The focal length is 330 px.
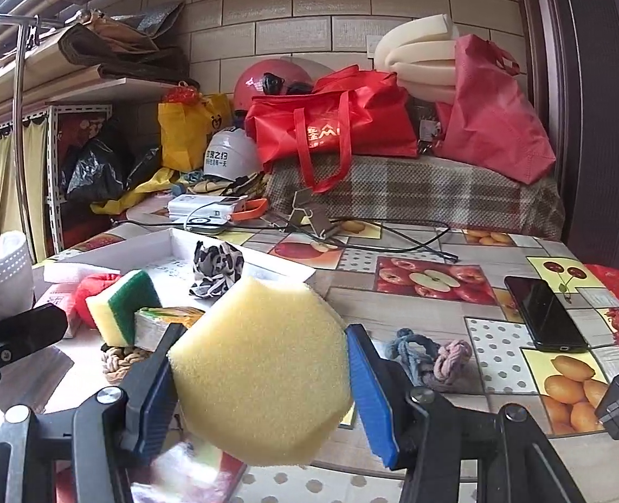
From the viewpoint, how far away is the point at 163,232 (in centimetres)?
44.2

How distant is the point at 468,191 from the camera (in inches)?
26.44

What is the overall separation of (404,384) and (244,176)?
89.4cm

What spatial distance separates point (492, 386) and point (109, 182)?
1093 mm

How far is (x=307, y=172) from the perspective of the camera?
746mm

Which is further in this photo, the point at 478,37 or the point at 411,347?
the point at 478,37

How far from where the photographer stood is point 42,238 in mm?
883

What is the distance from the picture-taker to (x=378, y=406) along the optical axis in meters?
0.080

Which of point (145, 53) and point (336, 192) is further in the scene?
point (145, 53)

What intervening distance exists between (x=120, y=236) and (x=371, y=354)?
546mm

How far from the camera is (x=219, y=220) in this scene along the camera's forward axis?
23.83 inches

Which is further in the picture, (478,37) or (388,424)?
(478,37)

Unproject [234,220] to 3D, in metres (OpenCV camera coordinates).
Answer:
(-0.140, -0.057, 0.613)

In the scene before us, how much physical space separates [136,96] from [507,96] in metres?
1.118

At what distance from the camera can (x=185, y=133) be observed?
895 mm

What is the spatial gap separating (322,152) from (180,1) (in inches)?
37.29

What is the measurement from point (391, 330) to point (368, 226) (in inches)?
13.13

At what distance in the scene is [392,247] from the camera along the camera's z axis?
1.745ft

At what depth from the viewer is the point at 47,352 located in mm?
126

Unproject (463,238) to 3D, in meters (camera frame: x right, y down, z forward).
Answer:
(0.281, -0.022, 0.564)

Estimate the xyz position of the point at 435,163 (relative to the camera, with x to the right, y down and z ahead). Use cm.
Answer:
(29.0, -19.6, 70.5)

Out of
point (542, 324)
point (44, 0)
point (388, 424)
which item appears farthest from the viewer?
point (44, 0)

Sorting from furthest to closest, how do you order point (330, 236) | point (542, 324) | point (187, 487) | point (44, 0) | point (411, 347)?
point (44, 0), point (330, 236), point (542, 324), point (411, 347), point (187, 487)
